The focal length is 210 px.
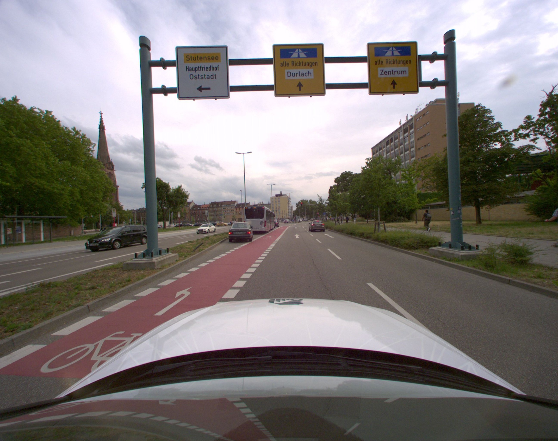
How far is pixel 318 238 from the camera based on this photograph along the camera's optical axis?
16.7 metres

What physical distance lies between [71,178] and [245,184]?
23.5 metres

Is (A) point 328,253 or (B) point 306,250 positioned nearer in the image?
(A) point 328,253

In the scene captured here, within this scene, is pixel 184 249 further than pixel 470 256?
Yes

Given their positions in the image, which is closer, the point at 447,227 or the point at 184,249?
the point at 184,249

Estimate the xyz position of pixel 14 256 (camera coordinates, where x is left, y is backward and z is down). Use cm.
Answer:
(1744, -1359, 242)

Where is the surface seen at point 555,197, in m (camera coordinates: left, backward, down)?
(-23.58, -18.06, -1.85)

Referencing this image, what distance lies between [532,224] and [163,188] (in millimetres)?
52435

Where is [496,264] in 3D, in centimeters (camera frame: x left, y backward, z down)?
(-575, -563, 120)

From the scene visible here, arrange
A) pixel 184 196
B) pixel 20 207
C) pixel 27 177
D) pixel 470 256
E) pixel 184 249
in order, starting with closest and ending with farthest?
pixel 470 256
pixel 184 249
pixel 27 177
pixel 20 207
pixel 184 196

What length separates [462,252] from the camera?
6.91 metres

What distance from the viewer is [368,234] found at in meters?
15.0

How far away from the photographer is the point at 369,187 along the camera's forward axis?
45.2 feet

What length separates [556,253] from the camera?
16.8 feet

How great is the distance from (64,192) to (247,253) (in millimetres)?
30362

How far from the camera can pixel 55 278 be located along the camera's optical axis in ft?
20.6

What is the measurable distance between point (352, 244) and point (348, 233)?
6.86m

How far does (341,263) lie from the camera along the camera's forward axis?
7203 mm

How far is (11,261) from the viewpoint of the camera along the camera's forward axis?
12.1 metres

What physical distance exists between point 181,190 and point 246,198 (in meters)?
21.0

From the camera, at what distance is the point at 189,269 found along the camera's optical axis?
675 centimetres

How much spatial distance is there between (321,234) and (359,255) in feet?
43.2

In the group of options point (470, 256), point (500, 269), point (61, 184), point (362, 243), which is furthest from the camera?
point (61, 184)
